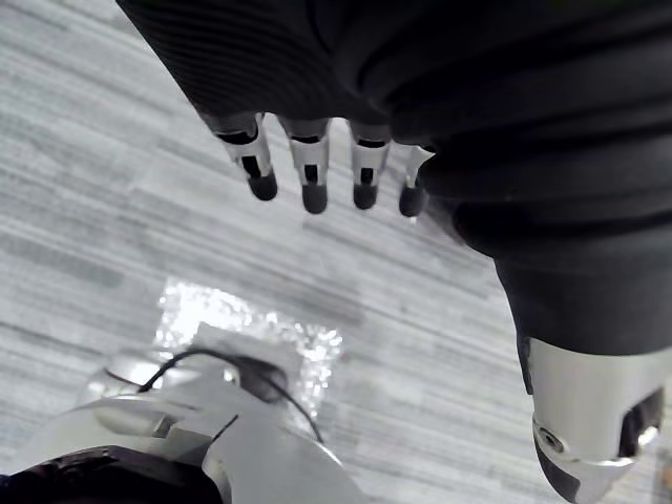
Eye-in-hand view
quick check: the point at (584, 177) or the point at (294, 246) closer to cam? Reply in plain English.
That's the point at (584, 177).

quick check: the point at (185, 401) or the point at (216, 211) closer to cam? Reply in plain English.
That's the point at (185, 401).

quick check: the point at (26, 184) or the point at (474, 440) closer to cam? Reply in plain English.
That's the point at (26, 184).

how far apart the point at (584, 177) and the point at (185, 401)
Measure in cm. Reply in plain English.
~28.9 centimeters

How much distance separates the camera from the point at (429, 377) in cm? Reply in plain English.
Looks like 63.2 centimeters.

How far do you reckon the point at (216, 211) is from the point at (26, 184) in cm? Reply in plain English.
About 28.6 centimeters apart.

